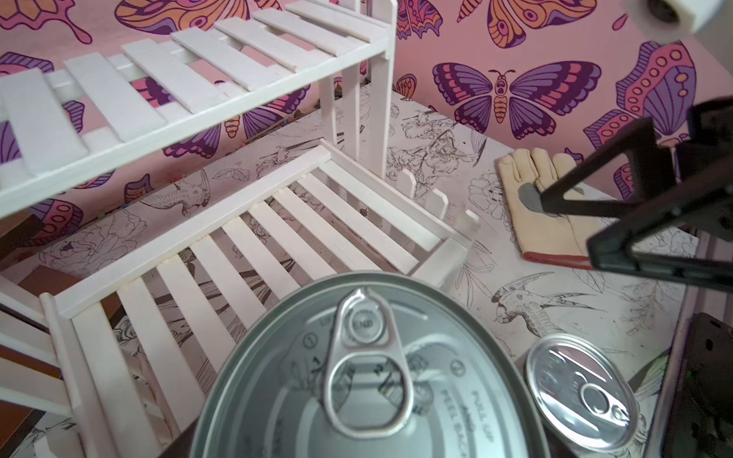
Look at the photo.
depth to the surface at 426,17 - 61.5 cm
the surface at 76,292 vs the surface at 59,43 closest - the surface at 76,292
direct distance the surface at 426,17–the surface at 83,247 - 73.0 cm
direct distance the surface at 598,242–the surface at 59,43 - 58.4 cm
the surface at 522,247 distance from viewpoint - 42.1 cm
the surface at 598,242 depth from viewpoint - 13.8 cm
